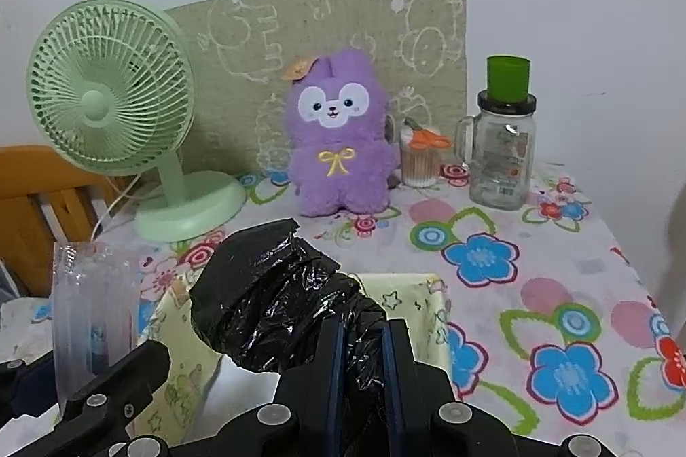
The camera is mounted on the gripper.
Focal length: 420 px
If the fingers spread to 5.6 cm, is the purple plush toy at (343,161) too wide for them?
Yes
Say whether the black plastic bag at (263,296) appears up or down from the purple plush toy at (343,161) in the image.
Down
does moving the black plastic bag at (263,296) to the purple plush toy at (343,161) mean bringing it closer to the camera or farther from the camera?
Farther
